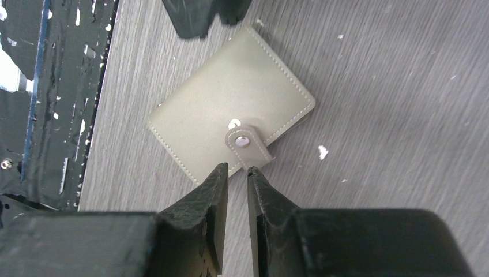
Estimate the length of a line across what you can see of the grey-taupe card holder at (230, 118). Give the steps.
Actual size: about 10.3 cm
Opposite edges: (177, 164), (286, 67)
Apparent size = sqrt((286 - 177)^2 + (164 - 67)^2) = 146 px
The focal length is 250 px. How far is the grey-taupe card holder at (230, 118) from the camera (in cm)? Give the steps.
Depth = focal length * actual size / apparent size = 250 * 10.3 / 146 = 17.6 cm
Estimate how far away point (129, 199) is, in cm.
22.6
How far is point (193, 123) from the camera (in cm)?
18.0
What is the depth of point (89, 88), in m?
0.215
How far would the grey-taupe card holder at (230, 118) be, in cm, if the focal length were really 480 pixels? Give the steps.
Depth = focal length * actual size / apparent size = 480 * 10.3 / 146 = 33.9 cm
